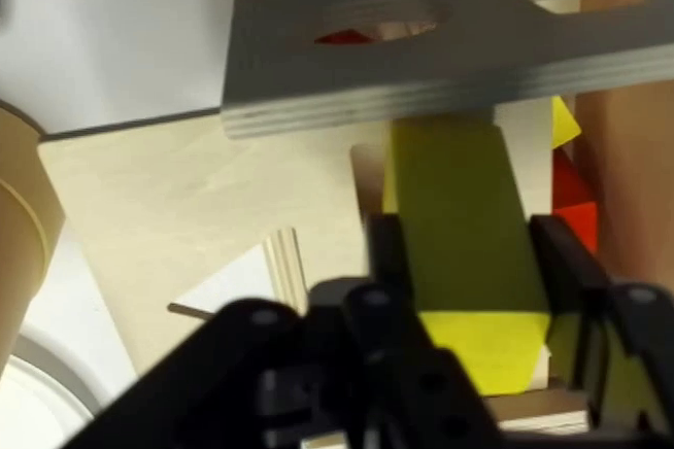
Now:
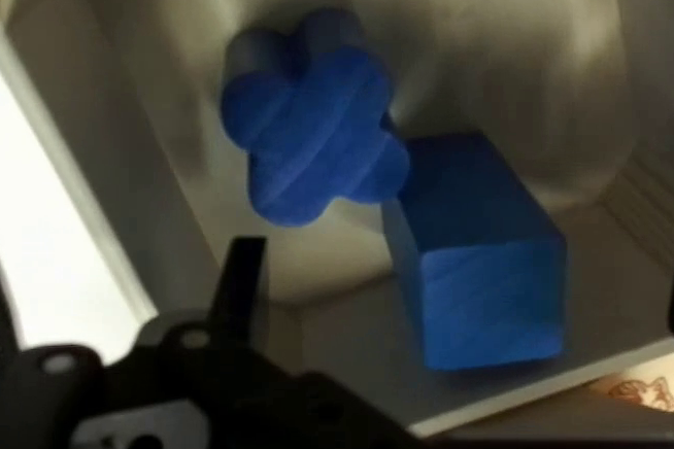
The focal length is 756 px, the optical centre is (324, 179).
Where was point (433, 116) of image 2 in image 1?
out of view
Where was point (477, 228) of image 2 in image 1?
out of view
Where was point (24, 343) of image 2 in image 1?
out of view
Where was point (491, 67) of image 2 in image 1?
out of view
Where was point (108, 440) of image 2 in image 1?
on the gripper
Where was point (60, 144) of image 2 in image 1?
out of view
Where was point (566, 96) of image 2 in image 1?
out of view
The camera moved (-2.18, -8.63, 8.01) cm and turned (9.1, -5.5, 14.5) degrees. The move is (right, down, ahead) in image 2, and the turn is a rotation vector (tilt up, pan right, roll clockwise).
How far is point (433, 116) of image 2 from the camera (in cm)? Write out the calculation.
Same point in image 1: out of view, so can't triangulate
Depth by eye: about 20.3 cm
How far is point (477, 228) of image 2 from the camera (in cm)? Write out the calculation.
Same point in image 1: out of view, so can't triangulate
Depth by eye: about 15.9 cm
